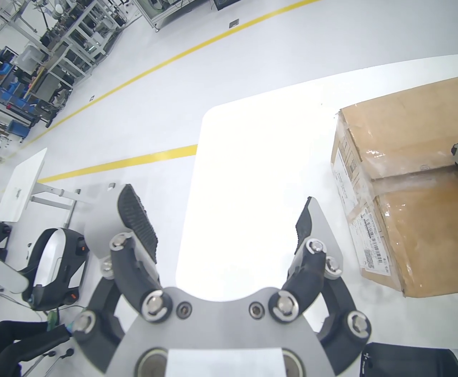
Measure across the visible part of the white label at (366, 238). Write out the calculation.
Real size ≈ 8.1 cm
Edges: (358, 215), (378, 273)
Size in the image = √((378 - 358)² + (273 - 215)²) = 61 px
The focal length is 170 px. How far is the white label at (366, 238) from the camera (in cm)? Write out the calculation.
Distance from the camera = focal length · real size / size in the image = 170 · 8.1 / 61 = 22.6 cm
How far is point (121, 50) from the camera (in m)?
3.163
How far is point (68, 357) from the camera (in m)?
1.265
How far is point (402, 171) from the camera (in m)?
0.185
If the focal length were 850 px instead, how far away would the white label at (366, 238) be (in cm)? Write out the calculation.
Distance from the camera = focal length · real size / size in the image = 850 · 8.1 / 61 = 112.9 cm
